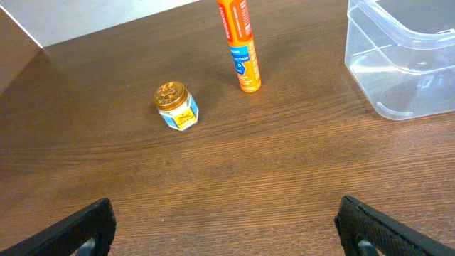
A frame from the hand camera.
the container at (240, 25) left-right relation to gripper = right
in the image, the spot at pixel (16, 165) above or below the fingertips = above
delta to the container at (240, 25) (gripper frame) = right 1.3 cm; up 6.3 cm; forward 18.6 cm
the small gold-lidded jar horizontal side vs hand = left
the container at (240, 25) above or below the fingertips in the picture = above
